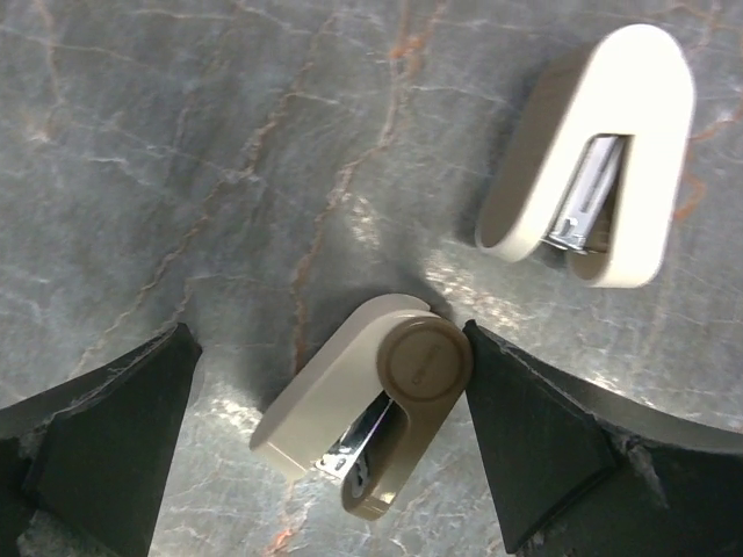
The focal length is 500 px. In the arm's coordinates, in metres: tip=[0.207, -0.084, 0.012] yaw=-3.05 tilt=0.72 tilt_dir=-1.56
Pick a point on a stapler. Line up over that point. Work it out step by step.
Stapler: at (584, 190)
Spot straight below the gripper: (325, 336)
Error right in the picture ≈ 0.068 m
Error up in the picture ≈ 0.042 m
Picture right, in the arm's axes = (cos(yaw), sin(yaw)) = (cos(-3.05), sin(-3.05)) = (-0.996, -0.091)
Picture up, in the arm's axes = (-sin(yaw), cos(yaw)) = (0.091, -0.996)
Move = error right × picture right + error up × picture up = 0.068 × (-0.996, -0.091) + 0.042 × (0.091, -0.996) = (-0.064, -0.048) m
Goal = tip + move = (0.207, -0.084) + (-0.064, -0.048) = (0.143, -0.132) m
Distance to move = √((-0.064)² + (-0.048)²) = 0.080 m
Lined up before the move (within 0.02 m)? 0.080 ≥ 0.02, so no
